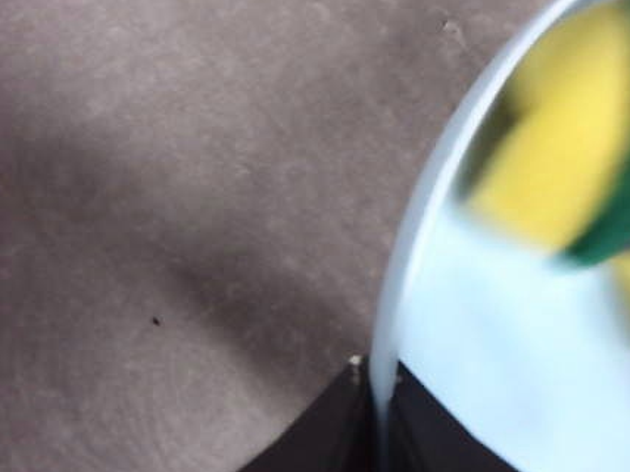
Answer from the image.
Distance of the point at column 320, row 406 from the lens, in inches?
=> It's roughly 4.2 in from the lens.
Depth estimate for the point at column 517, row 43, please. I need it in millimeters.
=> About 124 mm.
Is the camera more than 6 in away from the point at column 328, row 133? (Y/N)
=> Y.
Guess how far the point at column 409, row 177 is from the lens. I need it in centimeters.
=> Roughly 34.7 cm from the viewpoint.
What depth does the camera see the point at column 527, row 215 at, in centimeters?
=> Maybe 15.3 cm.
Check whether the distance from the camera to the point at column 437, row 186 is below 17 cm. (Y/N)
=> Y.
